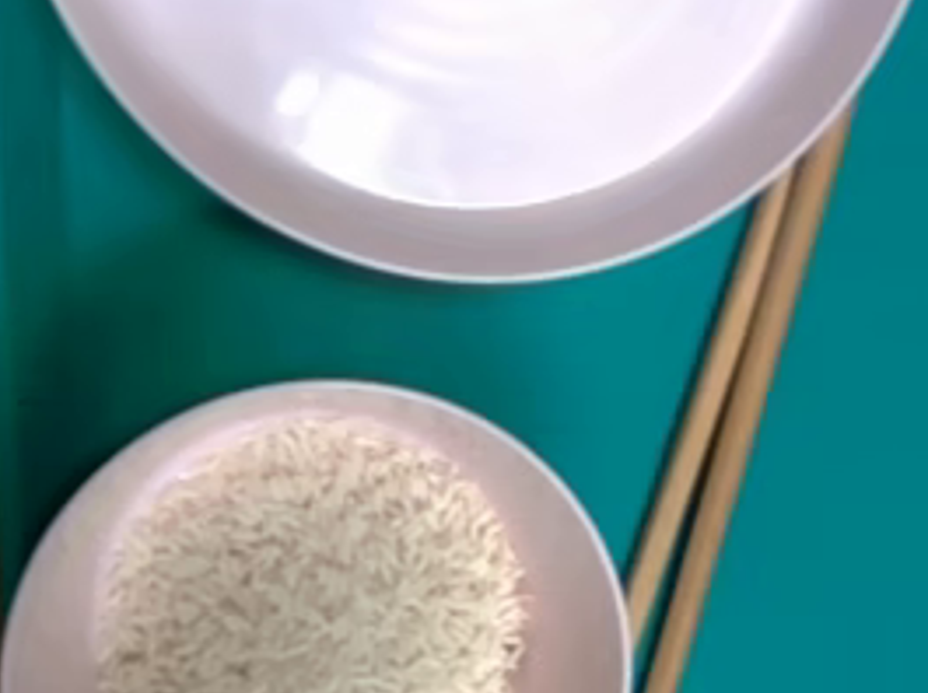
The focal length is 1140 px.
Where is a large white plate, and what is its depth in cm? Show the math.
Location: (488, 43)
Endpoints: (89, 56), (877, 56)
Size in the image = 877 - 89 = 788 px
True size ≈ 15.7 cm
Distance = focal length · true size / size in the image = 1140 · 15.7 / 788 = 22.7 cm
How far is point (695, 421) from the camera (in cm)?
25.8
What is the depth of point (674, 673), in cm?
26.8
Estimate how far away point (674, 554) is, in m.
0.27
